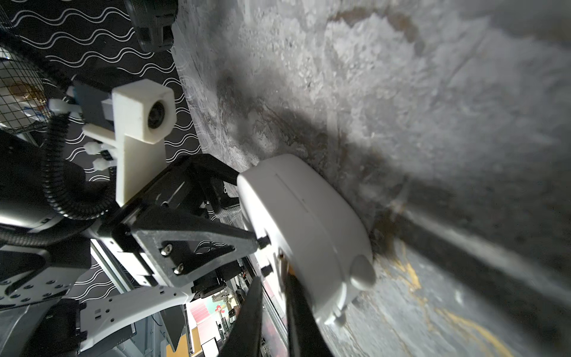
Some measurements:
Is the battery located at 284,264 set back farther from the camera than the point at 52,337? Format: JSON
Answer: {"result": false}
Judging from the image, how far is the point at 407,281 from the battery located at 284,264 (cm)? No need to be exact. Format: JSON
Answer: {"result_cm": 5}
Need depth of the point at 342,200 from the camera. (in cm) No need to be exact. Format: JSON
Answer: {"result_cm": 10}
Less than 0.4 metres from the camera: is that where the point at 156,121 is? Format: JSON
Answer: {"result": true}
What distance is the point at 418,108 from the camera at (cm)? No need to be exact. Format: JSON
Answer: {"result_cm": 6}
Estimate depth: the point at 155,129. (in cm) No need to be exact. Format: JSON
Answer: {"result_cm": 14}
